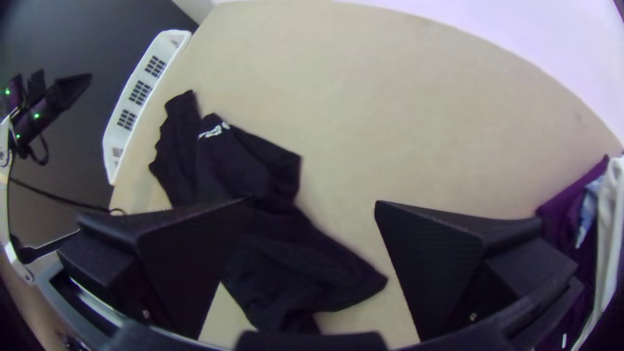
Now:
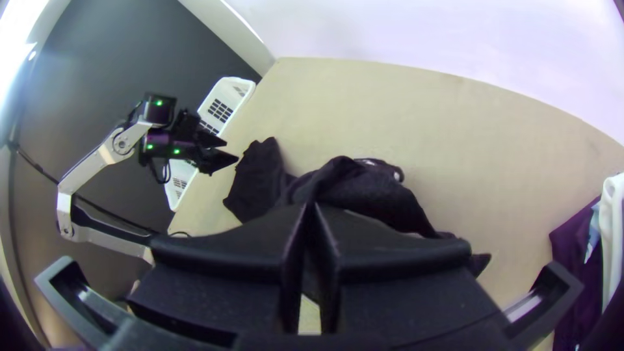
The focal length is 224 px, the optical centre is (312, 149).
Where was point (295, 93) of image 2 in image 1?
[230, 39]
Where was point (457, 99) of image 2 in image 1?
[422, 45]
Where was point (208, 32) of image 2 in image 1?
out of view
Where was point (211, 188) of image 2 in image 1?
[142, 154]
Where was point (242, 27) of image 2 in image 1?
out of view
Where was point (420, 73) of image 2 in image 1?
[376, 14]
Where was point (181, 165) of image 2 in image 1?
[117, 131]
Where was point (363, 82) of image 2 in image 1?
[307, 23]
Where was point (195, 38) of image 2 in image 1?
out of view
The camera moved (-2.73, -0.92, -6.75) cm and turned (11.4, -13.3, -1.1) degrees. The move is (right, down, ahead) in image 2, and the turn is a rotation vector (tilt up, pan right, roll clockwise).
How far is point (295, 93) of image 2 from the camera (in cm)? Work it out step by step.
Match in image 1: (230, 39)
Lens distortion: too large to triangulate
Depth by eye ≈ 57.5 cm
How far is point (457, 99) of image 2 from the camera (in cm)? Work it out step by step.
Match in image 1: (422, 45)
Lens distortion: too large to triangulate
Depth by eye ≈ 31.3 cm
